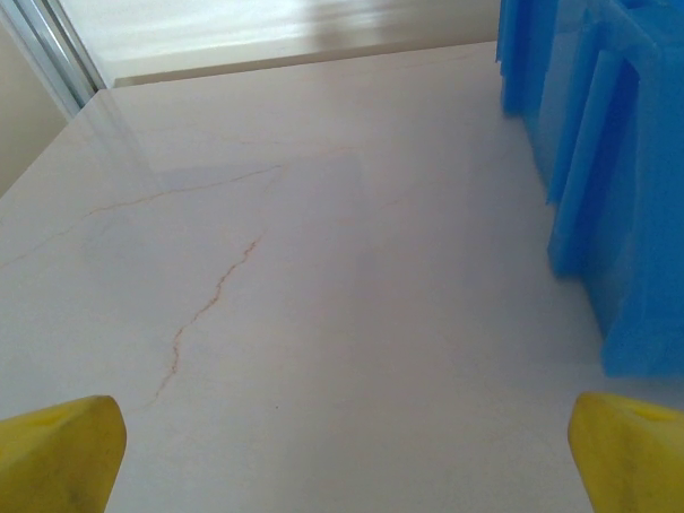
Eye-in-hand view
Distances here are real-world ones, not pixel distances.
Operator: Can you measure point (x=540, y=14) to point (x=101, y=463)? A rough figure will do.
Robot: ~250 mm
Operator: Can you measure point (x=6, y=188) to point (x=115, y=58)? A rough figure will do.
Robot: ~163 mm
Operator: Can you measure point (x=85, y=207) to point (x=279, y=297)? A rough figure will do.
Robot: ~168 mm
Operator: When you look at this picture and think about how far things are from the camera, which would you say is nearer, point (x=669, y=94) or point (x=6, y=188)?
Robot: Going with point (x=669, y=94).
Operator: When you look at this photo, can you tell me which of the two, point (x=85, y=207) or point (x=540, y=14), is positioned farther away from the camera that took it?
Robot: Point (x=85, y=207) lies farther out.
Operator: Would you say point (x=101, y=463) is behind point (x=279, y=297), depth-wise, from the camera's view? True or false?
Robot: false
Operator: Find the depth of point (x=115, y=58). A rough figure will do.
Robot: Around 429 mm.
